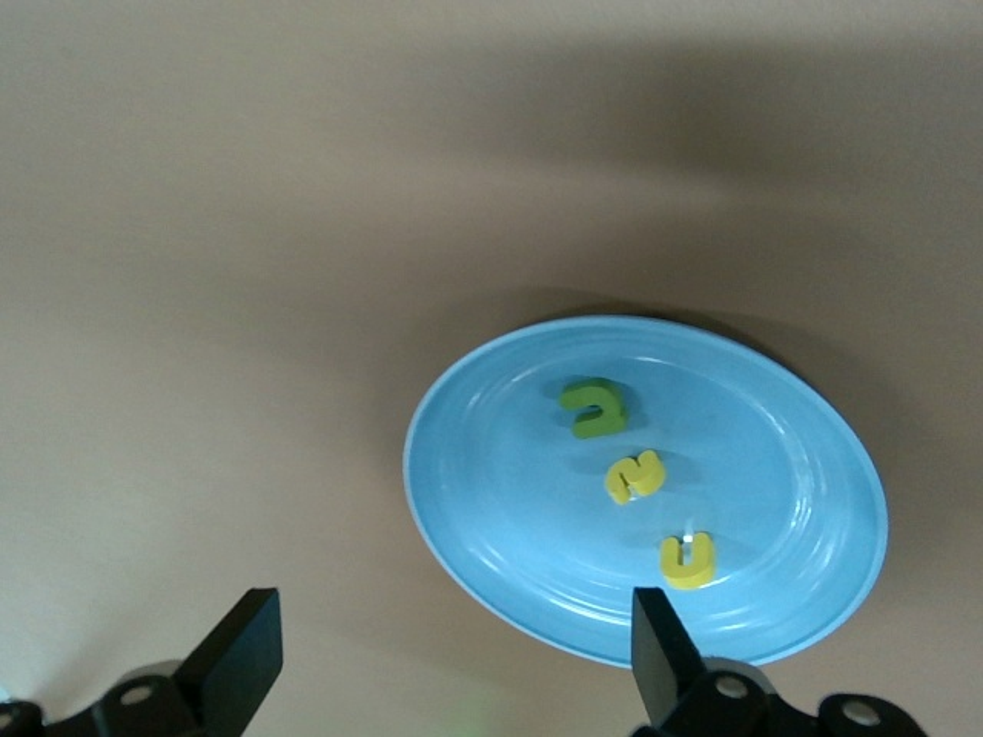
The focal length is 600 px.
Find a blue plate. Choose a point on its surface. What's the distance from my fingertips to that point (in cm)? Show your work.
Where the fingertips would meet: at (458, 600), depth ≈ 16.4 cm
Blue plate: at (492, 505), depth ≈ 28.6 cm
Ahead = object depth - fingertip depth = 28.6 - 16.4 = 12.2 cm
Right of the fingertips ≈ 0.8 cm
Down from the fingertips ≈ 0.1 cm
Total distance = sqrt(ahead^2 + right^2 + down^2) = sqrt(12.2^2 + 0.8^2 + 0.1^2) = 12.2 cm
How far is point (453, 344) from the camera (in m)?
0.253
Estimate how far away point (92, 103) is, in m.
0.242
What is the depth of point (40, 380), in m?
0.355
